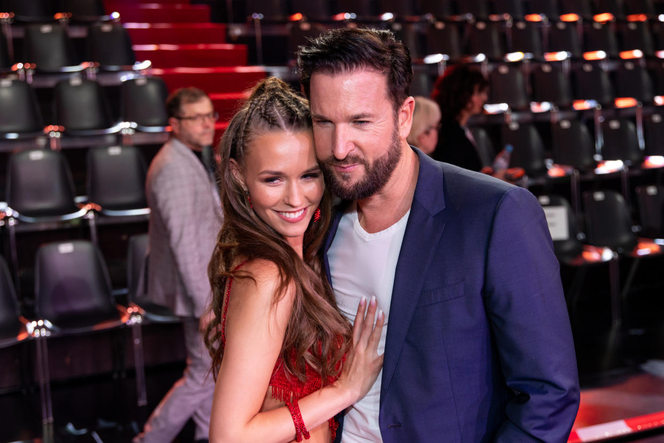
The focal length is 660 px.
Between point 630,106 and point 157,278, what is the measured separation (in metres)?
5.19

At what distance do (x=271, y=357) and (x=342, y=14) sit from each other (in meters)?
5.52

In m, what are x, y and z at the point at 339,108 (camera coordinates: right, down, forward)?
(0.01, -0.23, 1.34)

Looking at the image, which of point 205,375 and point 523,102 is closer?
point 205,375

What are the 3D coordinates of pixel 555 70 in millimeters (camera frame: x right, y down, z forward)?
(2150, -1446, 6359)

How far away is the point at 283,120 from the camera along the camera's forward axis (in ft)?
4.78

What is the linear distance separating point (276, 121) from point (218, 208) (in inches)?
70.3

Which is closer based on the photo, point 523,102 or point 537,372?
point 537,372

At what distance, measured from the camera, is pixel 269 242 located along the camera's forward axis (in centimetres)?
148

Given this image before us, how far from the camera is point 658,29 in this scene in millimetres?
7281

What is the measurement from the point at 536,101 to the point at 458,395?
553 centimetres

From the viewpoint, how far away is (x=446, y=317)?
1316 mm

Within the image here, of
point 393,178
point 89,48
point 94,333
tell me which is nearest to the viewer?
point 393,178

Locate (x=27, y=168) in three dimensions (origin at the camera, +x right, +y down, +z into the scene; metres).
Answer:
(-1.94, -0.34, 4.21)

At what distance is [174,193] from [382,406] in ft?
6.56

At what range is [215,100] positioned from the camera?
5.30m

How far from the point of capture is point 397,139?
4.59 ft

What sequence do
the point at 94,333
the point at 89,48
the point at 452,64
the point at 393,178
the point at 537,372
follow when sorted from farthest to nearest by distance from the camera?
the point at 452,64, the point at 89,48, the point at 94,333, the point at 393,178, the point at 537,372

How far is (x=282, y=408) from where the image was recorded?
4.70 ft

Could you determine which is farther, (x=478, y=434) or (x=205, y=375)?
(x=205, y=375)

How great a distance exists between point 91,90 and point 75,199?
962 mm

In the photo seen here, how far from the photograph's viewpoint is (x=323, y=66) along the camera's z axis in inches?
53.4

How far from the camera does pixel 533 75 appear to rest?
6.39m
